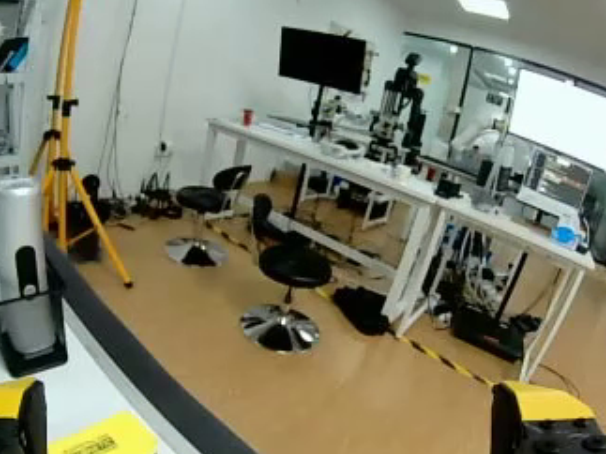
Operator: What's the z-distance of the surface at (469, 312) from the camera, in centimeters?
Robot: 225.8
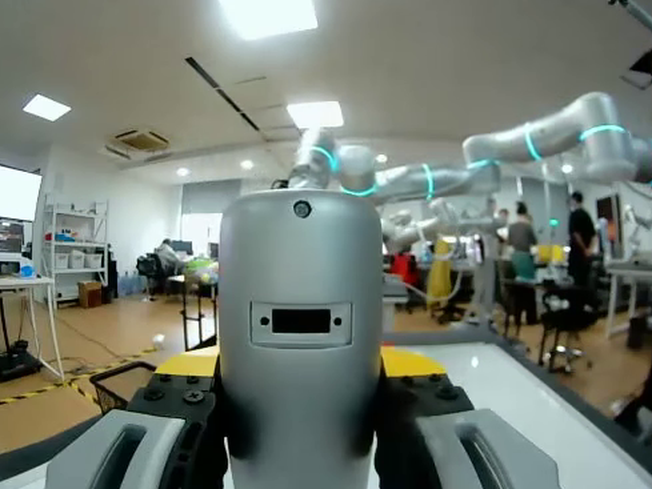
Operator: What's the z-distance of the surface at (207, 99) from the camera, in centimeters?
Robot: 259.8
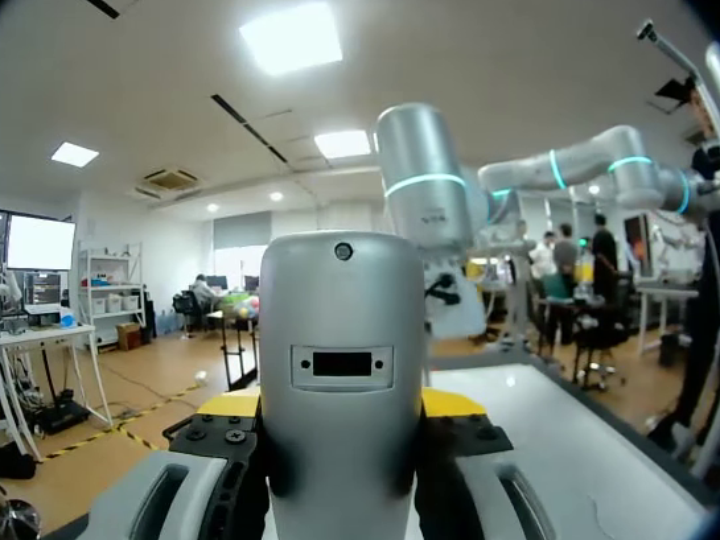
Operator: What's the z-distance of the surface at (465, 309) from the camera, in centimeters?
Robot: 26.9
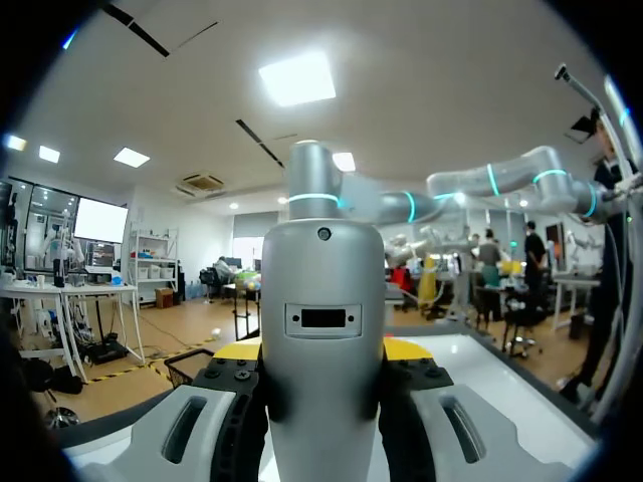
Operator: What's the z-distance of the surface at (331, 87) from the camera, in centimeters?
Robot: 155.3
